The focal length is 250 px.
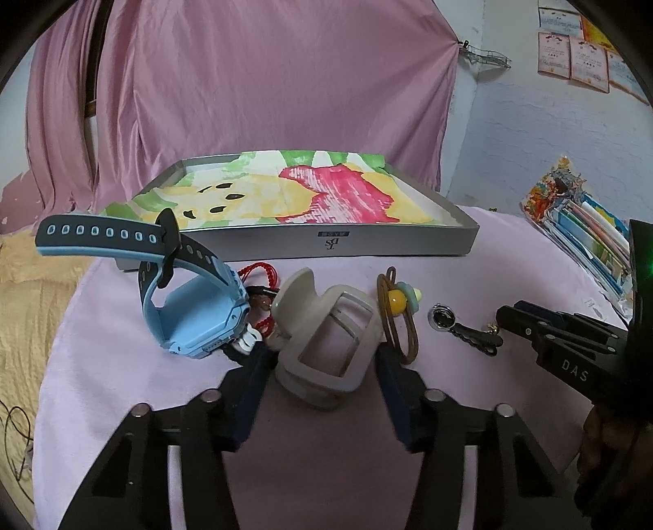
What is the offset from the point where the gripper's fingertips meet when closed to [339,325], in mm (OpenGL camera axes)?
(10, 10, -19)

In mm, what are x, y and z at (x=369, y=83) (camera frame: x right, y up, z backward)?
(194, 831, -779)

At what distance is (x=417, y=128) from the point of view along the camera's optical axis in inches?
36.93

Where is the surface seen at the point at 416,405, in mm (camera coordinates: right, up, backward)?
(31, -40, -72)

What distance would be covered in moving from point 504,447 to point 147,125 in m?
1.053

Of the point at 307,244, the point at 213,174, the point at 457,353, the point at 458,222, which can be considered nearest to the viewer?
the point at 457,353

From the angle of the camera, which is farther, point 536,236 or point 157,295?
point 536,236

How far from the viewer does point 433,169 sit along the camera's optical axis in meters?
1.097

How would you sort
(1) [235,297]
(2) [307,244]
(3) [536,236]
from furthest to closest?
1. (3) [536,236]
2. (2) [307,244]
3. (1) [235,297]

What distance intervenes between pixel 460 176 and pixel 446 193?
0.142 m

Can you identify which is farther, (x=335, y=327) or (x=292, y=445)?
(x=335, y=327)

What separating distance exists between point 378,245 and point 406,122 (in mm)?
1028

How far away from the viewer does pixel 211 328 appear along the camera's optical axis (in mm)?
116

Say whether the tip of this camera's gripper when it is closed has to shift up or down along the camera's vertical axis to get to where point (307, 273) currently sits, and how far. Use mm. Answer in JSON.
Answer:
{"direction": "up", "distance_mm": 40}

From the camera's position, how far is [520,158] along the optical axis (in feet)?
2.604

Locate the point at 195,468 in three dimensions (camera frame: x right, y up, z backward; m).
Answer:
(-0.032, -0.046, -0.044)

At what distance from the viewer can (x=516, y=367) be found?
0.453ft

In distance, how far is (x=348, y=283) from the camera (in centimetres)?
18.1

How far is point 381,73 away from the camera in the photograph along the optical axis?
2.468 ft

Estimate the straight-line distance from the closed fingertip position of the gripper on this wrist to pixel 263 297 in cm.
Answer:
5.1

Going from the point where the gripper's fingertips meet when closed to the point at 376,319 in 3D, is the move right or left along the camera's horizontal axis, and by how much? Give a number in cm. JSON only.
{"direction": "right", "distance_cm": 2.7}

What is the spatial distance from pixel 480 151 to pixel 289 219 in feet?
4.429

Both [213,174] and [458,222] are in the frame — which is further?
[213,174]

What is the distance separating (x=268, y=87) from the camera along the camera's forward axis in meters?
0.705

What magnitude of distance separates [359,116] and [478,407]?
107.6 cm

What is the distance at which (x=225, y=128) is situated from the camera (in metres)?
0.743

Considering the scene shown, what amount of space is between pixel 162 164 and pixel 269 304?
849 millimetres
